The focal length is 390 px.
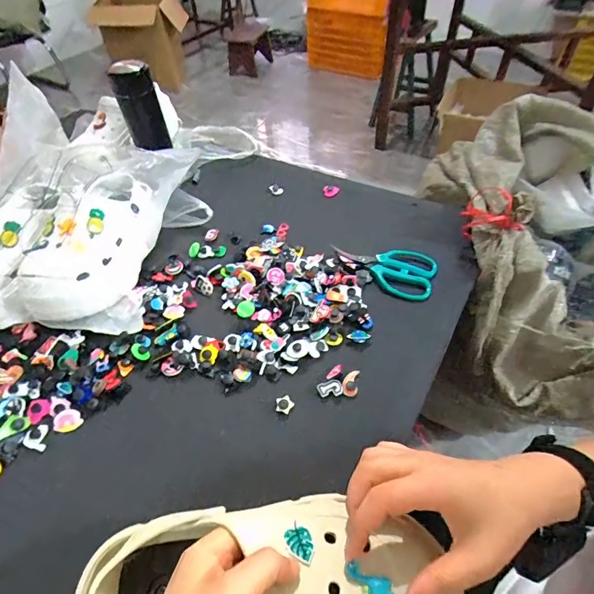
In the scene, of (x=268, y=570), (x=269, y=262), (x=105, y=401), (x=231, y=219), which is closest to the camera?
(x=268, y=570)

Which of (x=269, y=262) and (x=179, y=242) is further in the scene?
(x=179, y=242)

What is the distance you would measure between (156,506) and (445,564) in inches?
10.99

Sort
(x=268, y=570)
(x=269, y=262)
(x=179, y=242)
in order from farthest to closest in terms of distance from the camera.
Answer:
(x=179, y=242) → (x=269, y=262) → (x=268, y=570)

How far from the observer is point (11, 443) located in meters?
0.412

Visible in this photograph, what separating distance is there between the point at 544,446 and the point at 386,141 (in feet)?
8.213

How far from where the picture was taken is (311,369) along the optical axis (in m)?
0.458

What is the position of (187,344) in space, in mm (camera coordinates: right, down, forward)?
(-138, 59, 489)

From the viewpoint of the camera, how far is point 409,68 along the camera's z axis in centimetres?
247.2

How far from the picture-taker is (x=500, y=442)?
114.2cm

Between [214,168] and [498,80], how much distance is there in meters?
2.184

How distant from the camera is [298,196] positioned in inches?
27.59

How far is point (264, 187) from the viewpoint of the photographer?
0.711m

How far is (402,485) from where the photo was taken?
0.262 meters

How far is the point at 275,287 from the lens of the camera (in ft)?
1.760

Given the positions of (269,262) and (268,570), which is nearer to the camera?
(268,570)

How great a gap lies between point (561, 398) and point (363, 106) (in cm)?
247.8

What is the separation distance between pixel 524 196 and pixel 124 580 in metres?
0.611

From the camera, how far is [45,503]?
0.384m

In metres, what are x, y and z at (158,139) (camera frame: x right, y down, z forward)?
(-0.241, -0.274, 0.676)

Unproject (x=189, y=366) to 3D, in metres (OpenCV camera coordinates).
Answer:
(-0.127, 0.082, 0.460)

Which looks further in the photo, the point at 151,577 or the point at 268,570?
the point at 151,577

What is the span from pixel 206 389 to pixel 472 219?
0.438m
